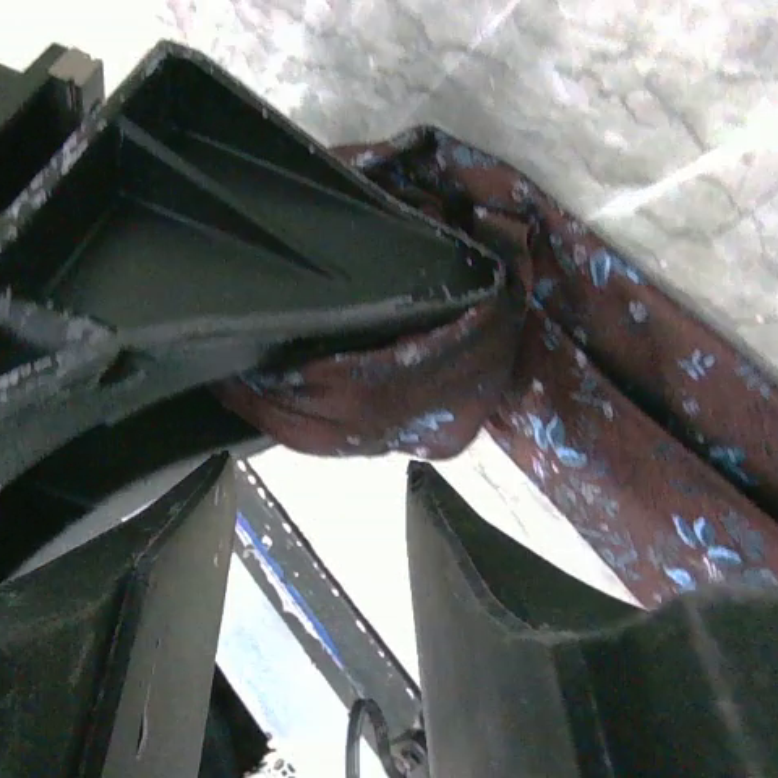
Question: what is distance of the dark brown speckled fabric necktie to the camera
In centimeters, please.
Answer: 12.9 centimetres

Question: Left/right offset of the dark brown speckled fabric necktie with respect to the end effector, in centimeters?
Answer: Right 7.3 centimetres

